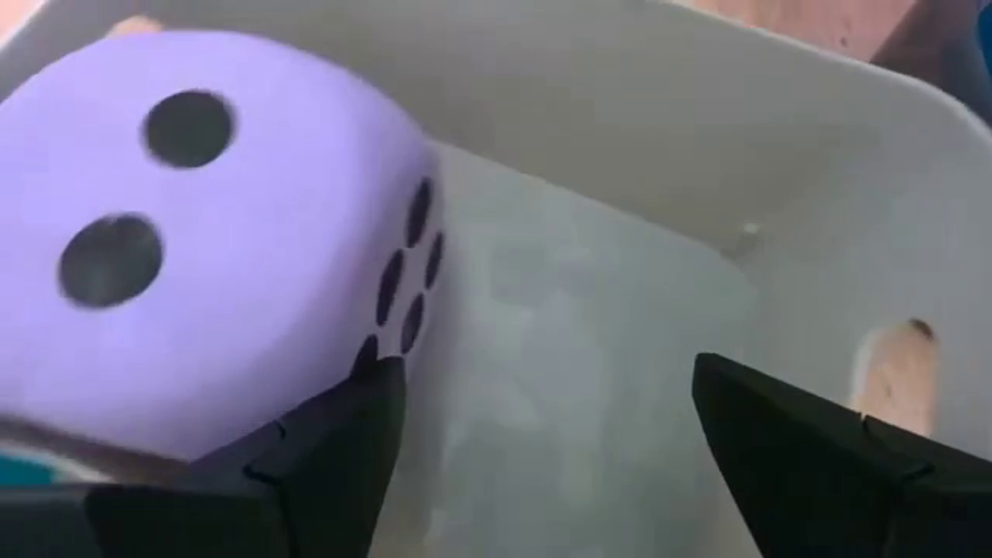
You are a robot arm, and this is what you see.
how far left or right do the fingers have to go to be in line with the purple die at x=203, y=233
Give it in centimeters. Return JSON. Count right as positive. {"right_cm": -5.7}
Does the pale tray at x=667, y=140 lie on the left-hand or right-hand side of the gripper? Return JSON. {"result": "right"}
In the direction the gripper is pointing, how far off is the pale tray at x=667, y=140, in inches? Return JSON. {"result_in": 2.2}
